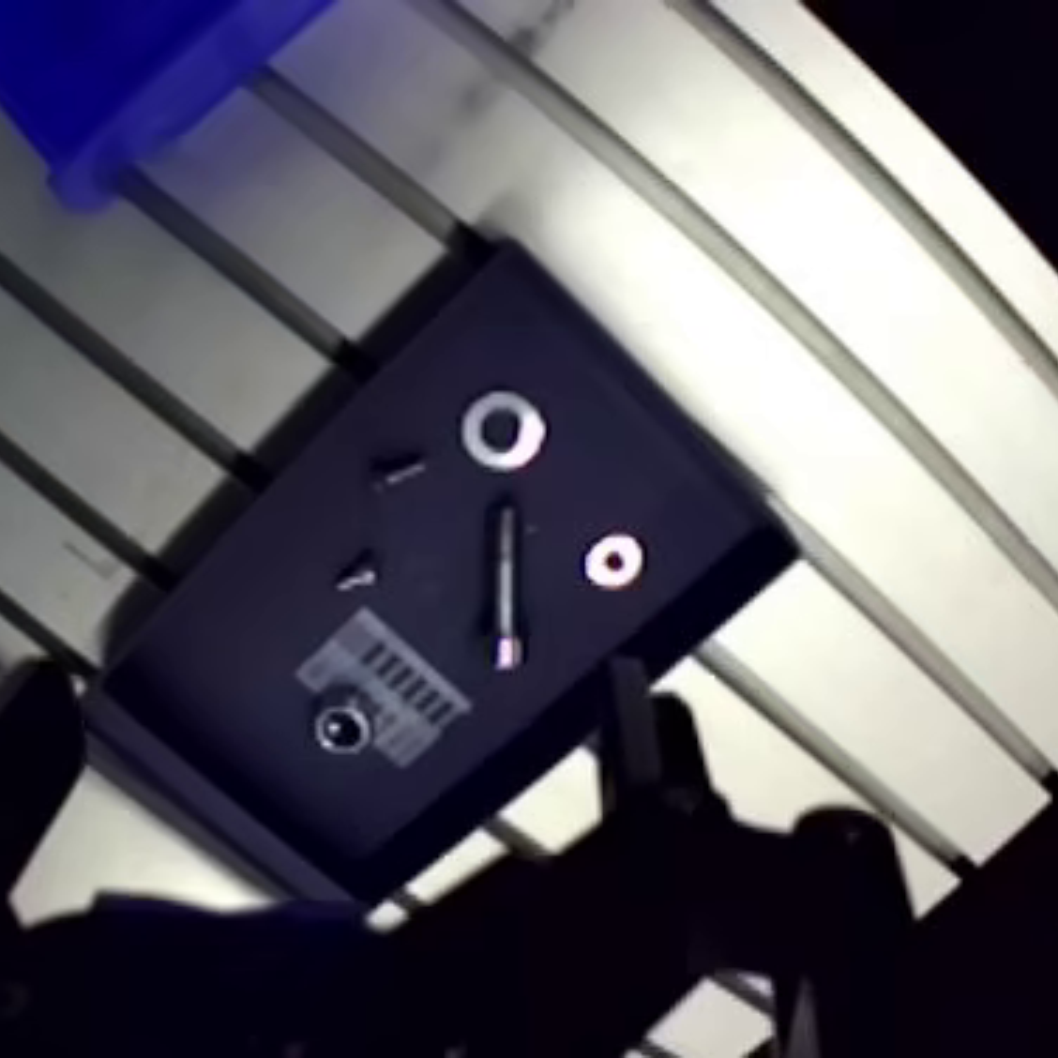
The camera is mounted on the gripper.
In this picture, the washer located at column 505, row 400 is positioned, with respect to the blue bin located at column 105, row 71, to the right.
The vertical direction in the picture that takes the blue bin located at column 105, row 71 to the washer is down.
